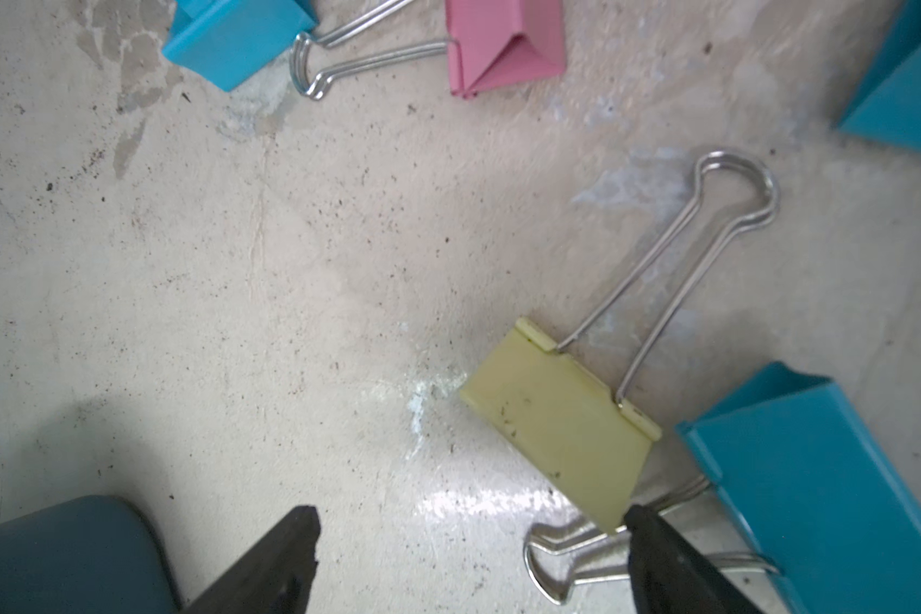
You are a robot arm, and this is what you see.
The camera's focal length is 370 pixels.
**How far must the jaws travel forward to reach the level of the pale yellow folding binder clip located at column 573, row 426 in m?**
roughly 0.016 m

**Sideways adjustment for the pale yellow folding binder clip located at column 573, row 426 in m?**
right by 0.027 m

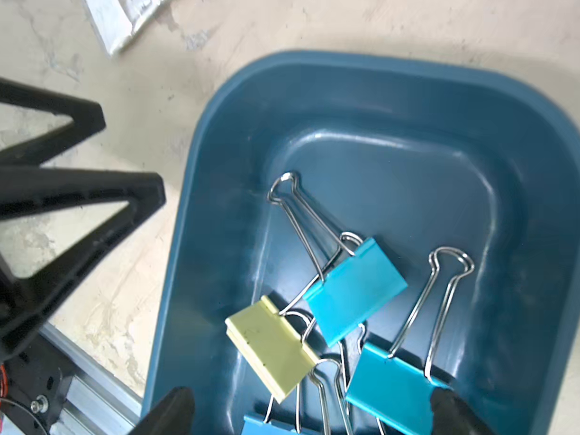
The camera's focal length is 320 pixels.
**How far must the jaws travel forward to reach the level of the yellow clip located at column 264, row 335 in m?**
roughly 0.078 m

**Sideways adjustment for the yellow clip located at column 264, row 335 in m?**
left by 0.028 m

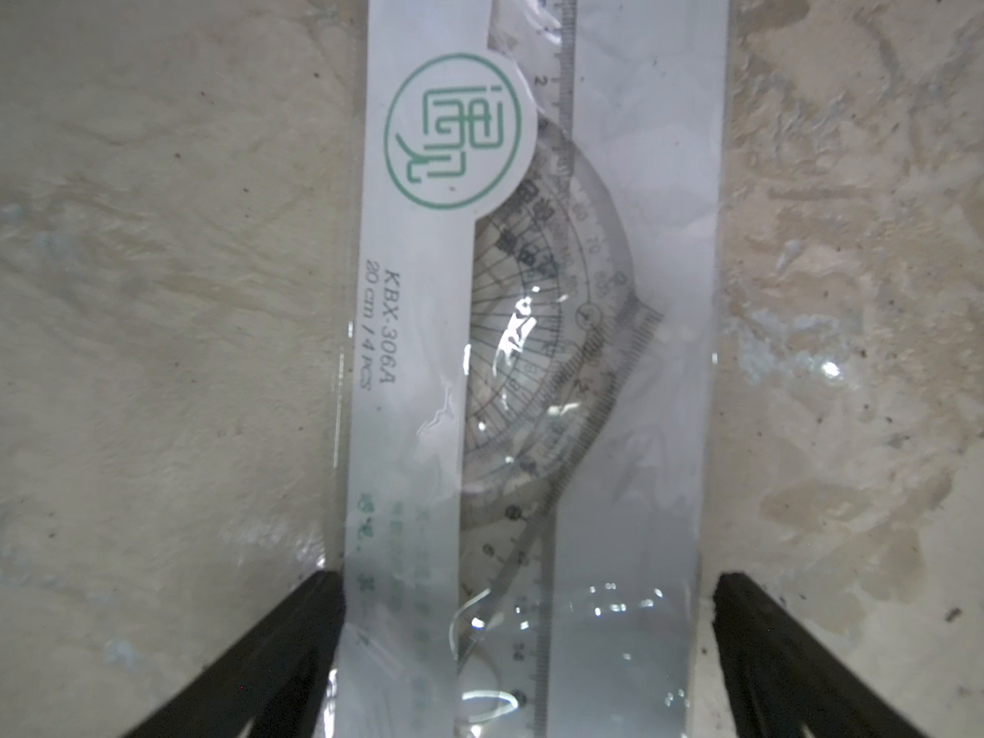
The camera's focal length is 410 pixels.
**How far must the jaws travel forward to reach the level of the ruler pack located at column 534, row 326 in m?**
roughly 0.021 m

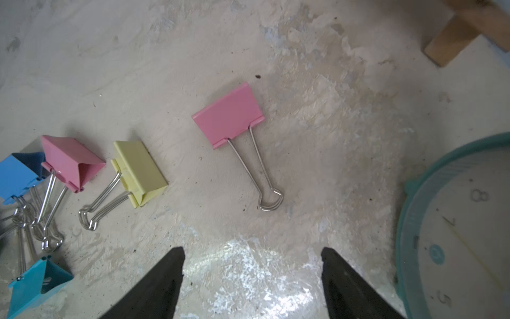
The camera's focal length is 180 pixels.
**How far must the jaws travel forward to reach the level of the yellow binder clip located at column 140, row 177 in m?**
roughly 0.066 m

